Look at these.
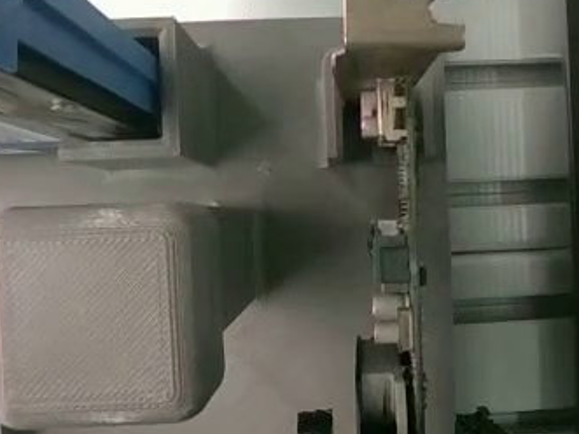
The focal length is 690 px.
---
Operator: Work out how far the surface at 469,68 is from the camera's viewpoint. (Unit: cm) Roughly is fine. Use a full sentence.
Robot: The distance between the lens and the surface at 469,68 is 23 centimetres.
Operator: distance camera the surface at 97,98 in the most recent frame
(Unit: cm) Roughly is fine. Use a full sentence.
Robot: The surface at 97,98 in the most recent frame is at a depth of 16 centimetres.
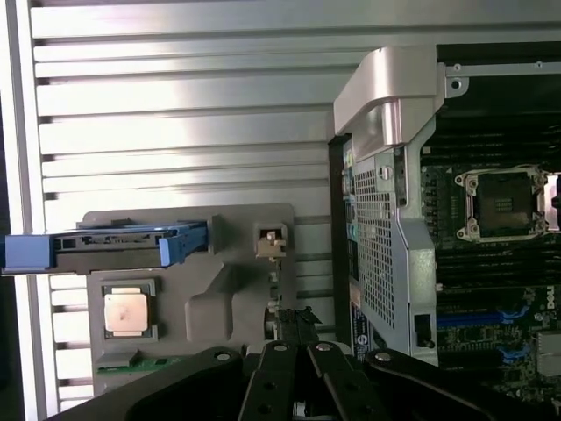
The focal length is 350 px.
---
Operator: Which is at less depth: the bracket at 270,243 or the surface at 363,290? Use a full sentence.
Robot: Comparing how far the bracket at 270,243 and the surface at 363,290 are from the camera, the nearer is the bracket at 270,243.
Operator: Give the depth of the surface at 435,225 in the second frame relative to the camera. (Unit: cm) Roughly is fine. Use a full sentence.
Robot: The camera sees the surface at 435,225 in the second frame at a depth of 35 centimetres.
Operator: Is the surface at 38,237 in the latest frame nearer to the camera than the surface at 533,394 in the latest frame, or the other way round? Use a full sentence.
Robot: Of the surface at 533,394 in the latest frame and the surface at 38,237 in the latest frame, the lower depth value goes to the surface at 38,237 in the latest frame.
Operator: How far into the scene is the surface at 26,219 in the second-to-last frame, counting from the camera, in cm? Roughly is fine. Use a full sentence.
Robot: Relative to the camera, the surface at 26,219 in the second-to-last frame sits at a depth of 9 centimetres.
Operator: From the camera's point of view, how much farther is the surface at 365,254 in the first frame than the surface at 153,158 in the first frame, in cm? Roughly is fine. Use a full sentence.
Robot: Behind the surface at 153,158 in the first frame, at a greater camera distance, sits the surface at 365,254 in the first frame, by 3 centimetres.
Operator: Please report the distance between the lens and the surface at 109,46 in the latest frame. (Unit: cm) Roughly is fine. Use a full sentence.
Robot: The surface at 109,46 in the latest frame appears at a camera distance of 36 centimetres.
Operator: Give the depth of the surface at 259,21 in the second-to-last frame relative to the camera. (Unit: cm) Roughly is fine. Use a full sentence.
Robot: The surface at 259,21 in the second-to-last frame is at a depth of 23 centimetres.
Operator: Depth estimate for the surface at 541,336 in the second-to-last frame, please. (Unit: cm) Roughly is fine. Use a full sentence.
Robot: The surface at 541,336 in the second-to-last frame is at a depth of 23 centimetres.
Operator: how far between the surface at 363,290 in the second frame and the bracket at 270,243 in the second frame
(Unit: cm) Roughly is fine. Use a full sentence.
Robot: The straight-line distance between the surface at 363,290 in the second frame and the bracket at 270,243 in the second frame is 11 centimetres.
